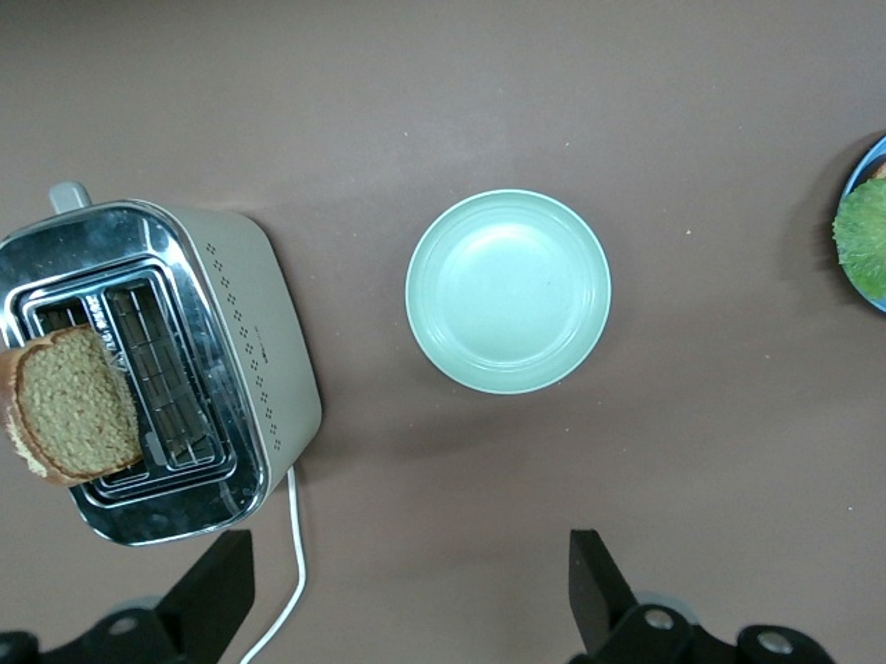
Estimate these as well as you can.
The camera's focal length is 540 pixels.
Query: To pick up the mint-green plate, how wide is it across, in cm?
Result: 20.0 centimeters.
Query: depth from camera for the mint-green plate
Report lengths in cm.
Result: 53.8 centimeters.
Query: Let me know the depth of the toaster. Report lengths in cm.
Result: 42.4 centimeters.
